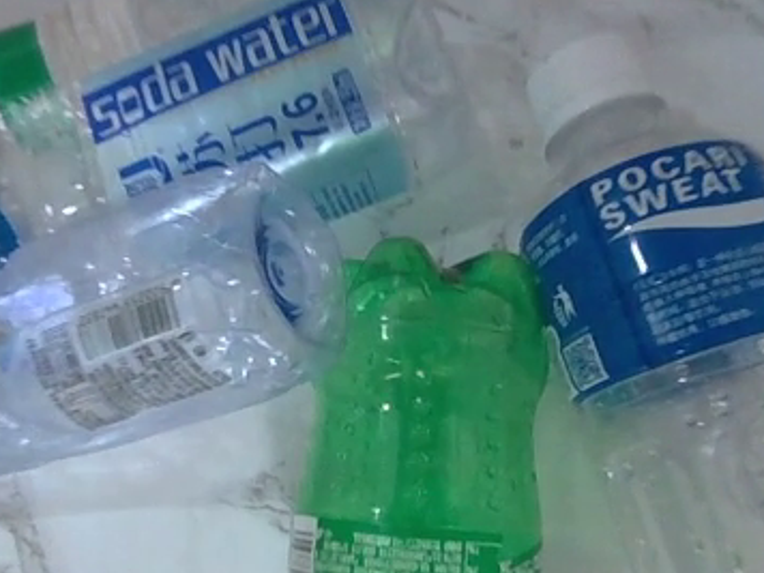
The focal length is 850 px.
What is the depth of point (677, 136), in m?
0.194
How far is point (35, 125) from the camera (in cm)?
25.3
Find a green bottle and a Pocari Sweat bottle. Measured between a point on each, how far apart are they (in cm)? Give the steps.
Green bottle: pixel (419, 496), depth: about 18.6 cm
Pocari Sweat bottle: pixel (677, 282), depth: about 18.1 cm
Difference across the image: about 7.2 cm
Depth difference = 18.6 - 18.1 = 0.5 cm
Straight-line distance = sqrt(difference across the image^2 + depth difference^2) = sqrt(7.2^2 + 0.5^2) = 7.2 cm
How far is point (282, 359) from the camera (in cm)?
17.3
